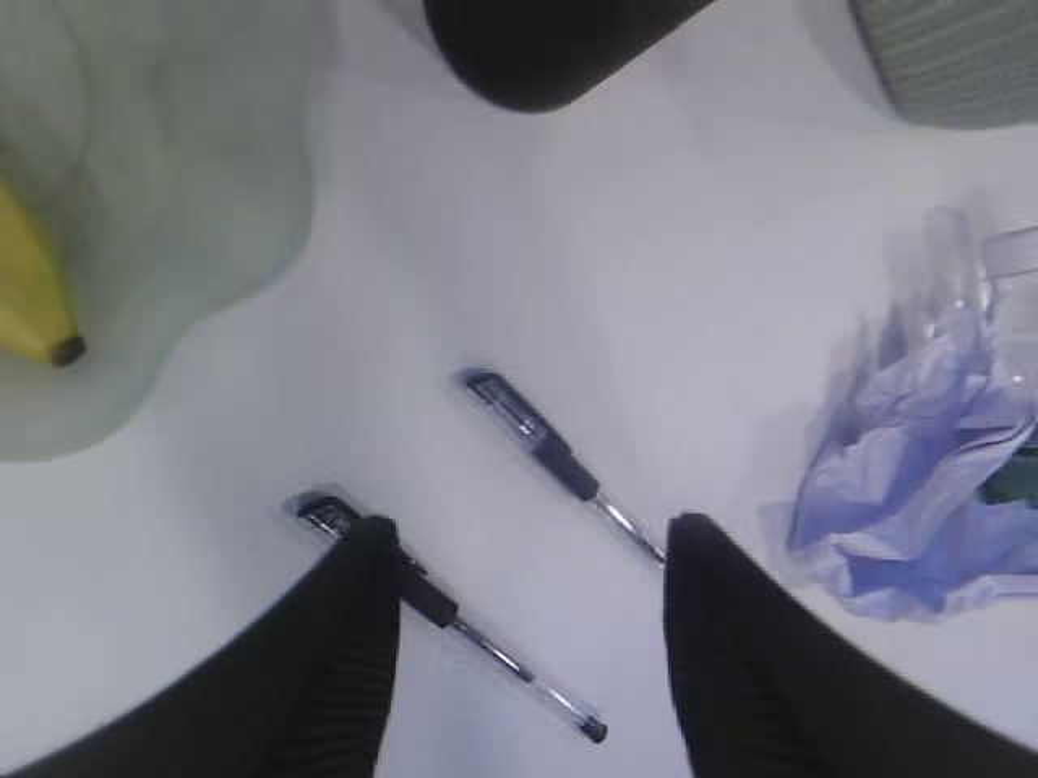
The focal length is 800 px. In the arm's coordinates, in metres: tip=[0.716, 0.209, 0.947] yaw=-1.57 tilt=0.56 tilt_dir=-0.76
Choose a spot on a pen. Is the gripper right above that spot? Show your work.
Pen: at (321, 511)
Spot straight below the gripper: (334, 464)
Error right in the image ~ -0.005 m
Error up in the image ~ -0.015 m
Image right, in the arm's axes = (cos(yaw), sin(yaw)) = (cos(-1.57), sin(-1.57)) = (0.001, -1.000)
Image up, in the arm's axes = (-sin(yaw), cos(yaw)) = (1.000, 0.001)
Move = error right * image right + error up * image up = -0.005 * (0.001, -1.000) + (-0.015) * (1.000, 0.001) = (-0.015, 0.005) m
Target = tip + move = (0.716, 0.209) + (-0.015, 0.005) = (0.701, 0.214) m
Length of the move = sqrt((-0.015)**2 + 0.005**2) = 0.016 m
Lined up (within 0.02 m)? 0.016 < 0.02, so yes
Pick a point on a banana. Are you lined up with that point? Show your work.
Banana: at (38, 320)
Spot straight below the gripper: (334, 464)
Error right in the image ~ -0.084 m
Error up in the image ~ 0.045 m
Image right, in the arm's axes = (cos(yaw), sin(yaw)) = (cos(-1.57), sin(-1.57)) = (0.001, -1.000)
Image up, in the arm's axes = (-sin(yaw), cos(yaw)) = (1.000, 0.001)
Move = error right * image right + error up * image up = -0.084 * (0.001, -1.000) + 0.045 * (1.000, 0.001) = (0.045, 0.084) m
Target = tip + move = (0.716, 0.209) + (0.045, 0.084) = (0.761, 0.293) m
Length of the move = sqrt(0.045**2 + 0.084**2) = 0.095 m
Lined up (within 0.02 m)? 0.095 >= 0.02, so no
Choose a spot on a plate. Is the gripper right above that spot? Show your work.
Plate: at (153, 114)
Spot straight below the gripper: (334, 464)
Error right in the image ~ -0.059 m
Error up in the image ~ 0.112 m
Image right, in the arm's axes = (cos(yaw), sin(yaw)) = (cos(-1.57), sin(-1.57)) = (0.001, -1.000)
Image up, in the arm's axes = (-sin(yaw), cos(yaw)) = (1.000, 0.001)
Move = error right * image right + error up * image up = -0.059 * (0.001, -1.000) + 0.112 * (1.000, 0.001) = (0.112, 0.059) m
Target = tip + move = (0.716, 0.209) + (0.112, 0.059) = (0.828, 0.268) m
Length of the move = sqrt(0.112**2 + 0.059**2) = 0.127 m
Lined up (within 0.02 m)? 0.127 >= 0.02, so no
